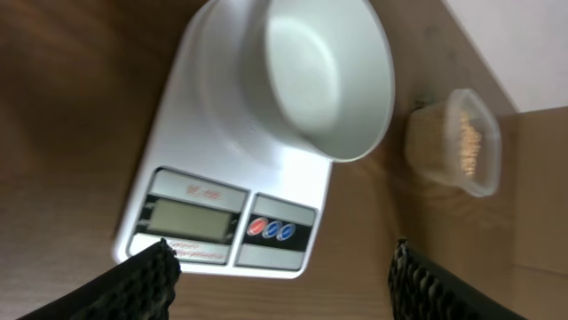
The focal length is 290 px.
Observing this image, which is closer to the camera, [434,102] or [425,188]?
[425,188]

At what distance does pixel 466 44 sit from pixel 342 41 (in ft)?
1.565

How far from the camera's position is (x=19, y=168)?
146 millimetres

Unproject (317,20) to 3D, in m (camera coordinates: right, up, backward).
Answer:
(0.022, 0.102, -0.210)

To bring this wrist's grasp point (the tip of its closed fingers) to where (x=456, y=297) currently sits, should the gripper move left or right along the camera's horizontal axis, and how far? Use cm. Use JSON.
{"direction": "right", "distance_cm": 3.9}

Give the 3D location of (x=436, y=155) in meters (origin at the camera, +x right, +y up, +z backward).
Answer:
(0.182, 0.006, -0.350)

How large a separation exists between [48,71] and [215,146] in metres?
0.098

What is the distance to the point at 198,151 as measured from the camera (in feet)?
0.607

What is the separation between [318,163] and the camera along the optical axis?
254 millimetres

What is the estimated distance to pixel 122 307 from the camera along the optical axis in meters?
0.070

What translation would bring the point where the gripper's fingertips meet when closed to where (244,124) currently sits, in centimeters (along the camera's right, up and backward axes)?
(-2.7, 5.7, -9.5)

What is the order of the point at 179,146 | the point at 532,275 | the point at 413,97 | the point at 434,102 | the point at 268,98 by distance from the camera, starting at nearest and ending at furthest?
the point at 268,98 < the point at 179,146 < the point at 413,97 < the point at 434,102 < the point at 532,275

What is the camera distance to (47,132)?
0.154m

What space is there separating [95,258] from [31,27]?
0.130 m

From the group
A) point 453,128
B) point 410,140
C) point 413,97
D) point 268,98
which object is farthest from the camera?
point 413,97

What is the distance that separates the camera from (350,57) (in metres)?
0.226

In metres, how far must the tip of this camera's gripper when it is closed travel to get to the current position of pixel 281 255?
0.147

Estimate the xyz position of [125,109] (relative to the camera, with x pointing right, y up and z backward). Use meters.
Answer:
(-0.100, 0.031, -0.178)

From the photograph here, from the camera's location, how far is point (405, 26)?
1.329 feet

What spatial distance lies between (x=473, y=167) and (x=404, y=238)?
0.519 ft

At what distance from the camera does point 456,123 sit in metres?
0.330

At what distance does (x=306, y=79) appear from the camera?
224mm

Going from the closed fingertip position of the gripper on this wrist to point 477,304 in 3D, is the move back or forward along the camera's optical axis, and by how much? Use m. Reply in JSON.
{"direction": "back", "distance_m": 0.035}

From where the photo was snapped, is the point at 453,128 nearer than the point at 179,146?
No

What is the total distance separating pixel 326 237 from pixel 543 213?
0.723 meters

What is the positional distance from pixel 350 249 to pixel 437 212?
0.224m

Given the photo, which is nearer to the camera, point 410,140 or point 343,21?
point 343,21
